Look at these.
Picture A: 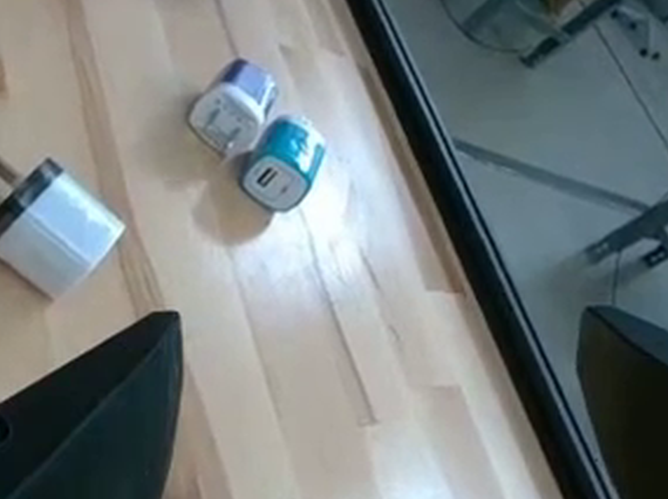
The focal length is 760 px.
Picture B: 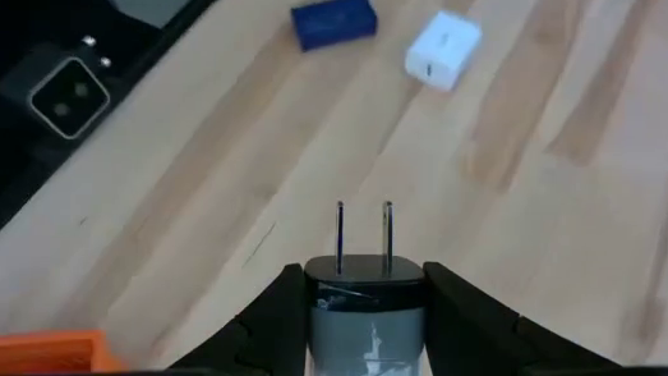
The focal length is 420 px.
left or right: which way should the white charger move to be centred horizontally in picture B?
left
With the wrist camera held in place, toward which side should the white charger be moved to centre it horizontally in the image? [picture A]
right
